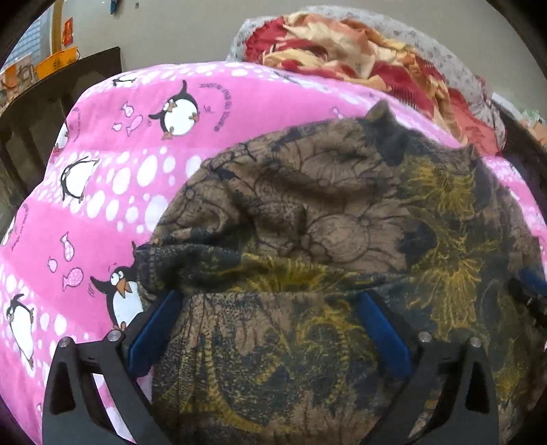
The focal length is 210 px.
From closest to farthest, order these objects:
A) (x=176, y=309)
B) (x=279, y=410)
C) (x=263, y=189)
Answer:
(x=279, y=410) < (x=176, y=309) < (x=263, y=189)

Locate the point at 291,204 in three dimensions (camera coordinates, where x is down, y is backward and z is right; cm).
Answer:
(-1.3, -11.2, 1.1)

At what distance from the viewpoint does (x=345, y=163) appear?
118 mm

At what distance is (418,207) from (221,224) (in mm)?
126

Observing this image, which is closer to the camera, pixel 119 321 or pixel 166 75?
pixel 119 321

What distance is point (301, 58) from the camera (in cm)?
26.7

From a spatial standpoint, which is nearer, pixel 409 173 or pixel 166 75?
pixel 409 173

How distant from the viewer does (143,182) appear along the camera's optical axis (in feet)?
0.411

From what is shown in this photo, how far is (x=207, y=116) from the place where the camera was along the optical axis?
0.130 meters

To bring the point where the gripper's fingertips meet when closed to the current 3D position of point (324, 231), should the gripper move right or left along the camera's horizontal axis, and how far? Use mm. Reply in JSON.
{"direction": "right", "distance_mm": 30}

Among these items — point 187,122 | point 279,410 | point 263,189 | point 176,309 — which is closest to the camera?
point 279,410

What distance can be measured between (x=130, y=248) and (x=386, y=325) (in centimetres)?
14.2

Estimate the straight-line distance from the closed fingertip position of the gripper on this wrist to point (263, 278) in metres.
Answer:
0.032

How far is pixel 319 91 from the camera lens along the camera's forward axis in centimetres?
14.0

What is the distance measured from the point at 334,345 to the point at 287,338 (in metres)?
0.023

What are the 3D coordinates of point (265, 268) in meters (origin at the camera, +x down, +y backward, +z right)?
(0.019, -0.099, -0.002)

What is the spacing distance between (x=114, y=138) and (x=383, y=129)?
22.2cm

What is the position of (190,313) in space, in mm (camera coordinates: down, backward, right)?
(40, -90, -38)

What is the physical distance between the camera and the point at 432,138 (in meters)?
0.152

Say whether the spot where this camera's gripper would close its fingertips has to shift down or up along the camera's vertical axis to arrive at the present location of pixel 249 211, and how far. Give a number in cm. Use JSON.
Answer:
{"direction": "up", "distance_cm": 4.4}

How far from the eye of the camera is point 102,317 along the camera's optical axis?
0.082 metres

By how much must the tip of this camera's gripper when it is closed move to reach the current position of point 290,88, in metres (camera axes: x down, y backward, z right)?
(-0.143, -0.004, 0.015)

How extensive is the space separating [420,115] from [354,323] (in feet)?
1.186

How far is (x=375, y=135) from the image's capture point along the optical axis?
0.119 m

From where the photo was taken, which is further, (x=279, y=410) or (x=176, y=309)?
(x=176, y=309)

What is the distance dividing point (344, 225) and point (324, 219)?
0.041 ft

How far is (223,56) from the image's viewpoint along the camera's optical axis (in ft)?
2.727
